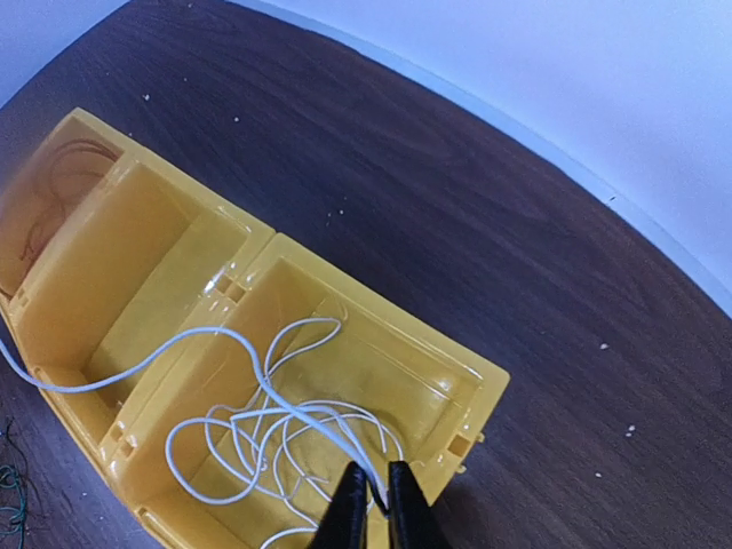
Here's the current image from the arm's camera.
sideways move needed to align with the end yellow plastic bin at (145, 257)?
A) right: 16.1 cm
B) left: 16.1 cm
B
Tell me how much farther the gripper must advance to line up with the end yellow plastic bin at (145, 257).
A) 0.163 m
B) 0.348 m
A
